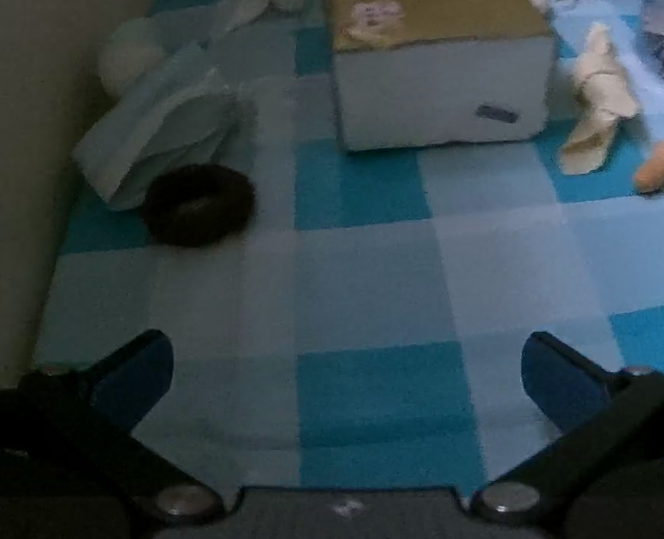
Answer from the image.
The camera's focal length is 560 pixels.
I'd like the distance from the camera to the surface at x=435, y=97.
21.7 cm.
I'd like the distance from the camera to the surface at x=69, y=246.
22.4 cm.
I'd like the distance from the camera to the surface at x=28, y=331.
19.8 cm.
I'd like the distance from the camera to the surface at x=210, y=332.
19.2 cm.
I'd like the distance from the camera to the surface at x=575, y=184.
21.9 cm.
I'd like the distance from the camera to the surface at x=446, y=337.
18.3 cm.
I'd like to know the distance between the surface at x=212, y=74 and the surface at x=575, y=184.
17.0 cm.
need distance the surface at x=210, y=332 to the surface at x=446, y=337
8.1 cm.
